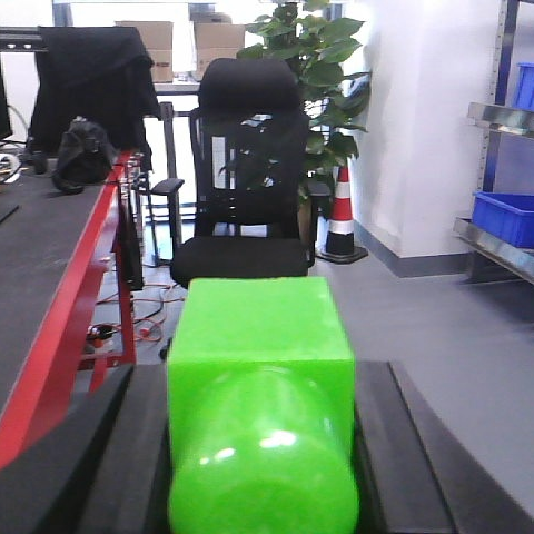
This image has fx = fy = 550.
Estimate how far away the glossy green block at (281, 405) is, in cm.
9.3
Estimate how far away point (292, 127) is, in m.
2.171
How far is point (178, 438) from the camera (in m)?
0.090
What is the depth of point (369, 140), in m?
2.910
